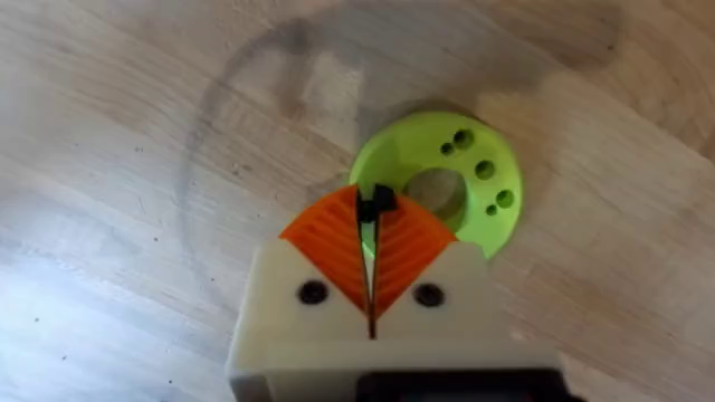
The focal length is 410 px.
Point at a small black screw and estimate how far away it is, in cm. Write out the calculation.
Location: (314, 289)
Opposite edges: (298, 292), (327, 292)
Size in the image = 327 − 298 = 29 px
Physical size ≈ 1.0 cm
Distance from the camera = focal length × physical size / size in the image = 410 × 1.0 / 29 = 14.1 cm
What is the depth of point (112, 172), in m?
0.215
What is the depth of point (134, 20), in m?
0.194
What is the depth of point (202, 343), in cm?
24.8
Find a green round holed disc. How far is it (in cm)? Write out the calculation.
Location: (432, 140)
Opposite edges: (374, 135), (520, 208)
Size in the image = √((520 − 374)² + (208 − 135)²) = 163 px
Physical size ≈ 8.2 cm
Distance from the camera = focal length × physical size / size in the image = 410 × 8.2 / 163 = 20.6 cm
